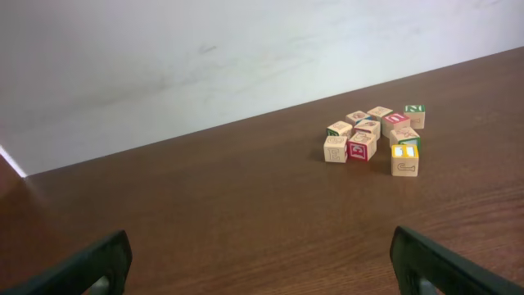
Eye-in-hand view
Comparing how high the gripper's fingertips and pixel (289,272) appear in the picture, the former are higher.
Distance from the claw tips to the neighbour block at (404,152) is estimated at 30.9 centimeters.
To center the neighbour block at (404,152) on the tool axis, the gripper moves 18.4 centimeters to the right and 8.3 centimeters down.
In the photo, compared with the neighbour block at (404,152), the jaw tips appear lower.
